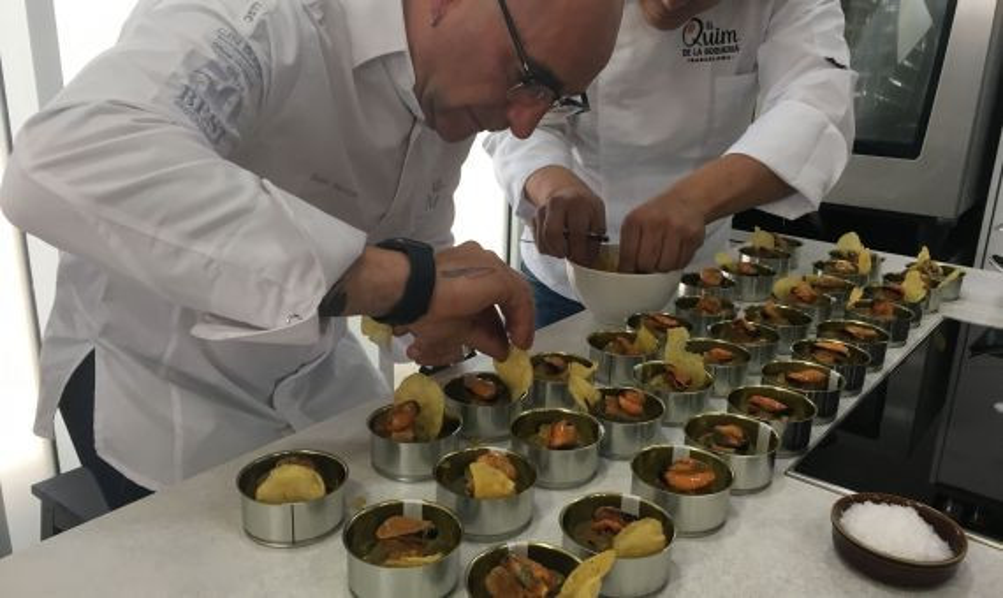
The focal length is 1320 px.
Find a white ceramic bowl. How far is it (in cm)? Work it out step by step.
Location: (622, 291)
Endpoints: (572, 285), (673, 294)
Span in pixels = √((673 − 572)² + (294 − 285)²) = 101 px
Physical span ≈ 11.3 cm
Distance from the camera = focal length × physical span / span in pixels = 1320 × 11.3 / 101 = 147.7 cm
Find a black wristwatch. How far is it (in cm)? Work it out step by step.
Location: (414, 282)
Endpoints: (407, 324), (416, 241)
Span in pixels = √((416 − 407)² + (324 − 241)²) = 83 px
Physical span ≈ 7.0 cm
Distance from the camera = focal length × physical span / span in pixels = 1320 × 7.0 / 83 = 111.3 cm
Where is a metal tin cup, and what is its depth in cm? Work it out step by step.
Location: (292, 514)
Endpoints: (241, 519), (347, 477)
Span in pixels = √((347 − 241)² + (519 − 477)²) = 114 px
Physical span ≈ 9.0 cm
Distance from the camera = focal length × physical span / span in pixels = 1320 × 9.0 / 114 = 104.2 cm
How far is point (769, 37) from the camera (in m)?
1.743
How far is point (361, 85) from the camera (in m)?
1.273
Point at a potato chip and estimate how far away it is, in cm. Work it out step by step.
Location: (289, 484)
Endpoints: (254, 493), (322, 479)
Span in pixels = √((322 − 254)² + (493 − 479)²) = 69 px
Physical span ≈ 5.6 cm
Distance from the camera = focal length × physical span / span in pixels = 1320 × 5.6 / 69 = 107.1 cm
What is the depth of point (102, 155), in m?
1.009
